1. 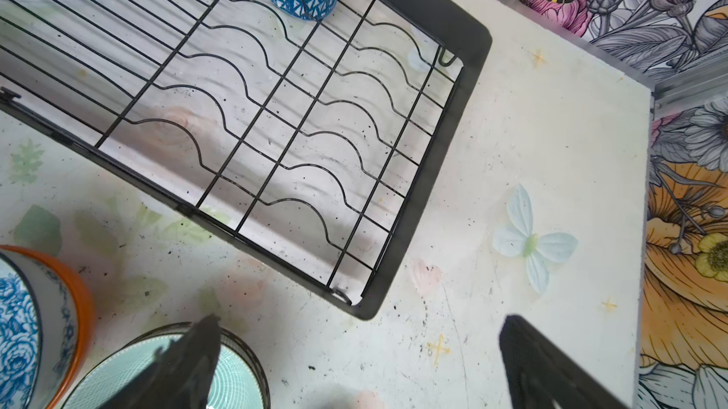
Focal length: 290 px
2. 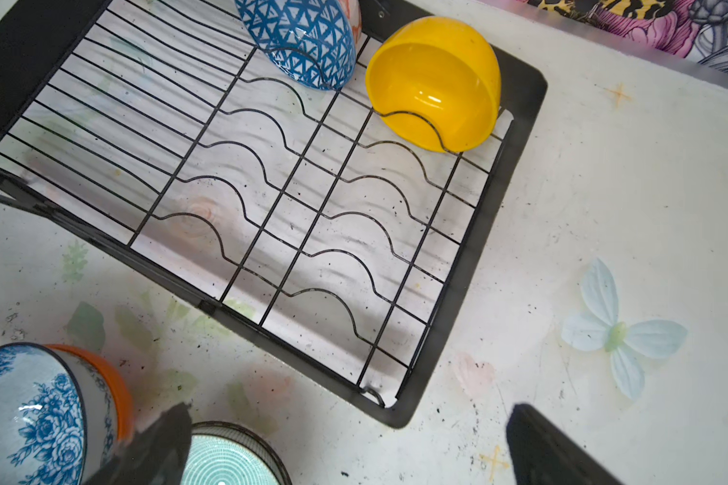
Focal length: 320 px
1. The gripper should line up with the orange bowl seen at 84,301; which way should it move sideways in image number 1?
left
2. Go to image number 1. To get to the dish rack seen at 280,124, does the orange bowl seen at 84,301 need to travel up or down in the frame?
up
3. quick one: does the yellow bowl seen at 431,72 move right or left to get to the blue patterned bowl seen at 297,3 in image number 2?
left
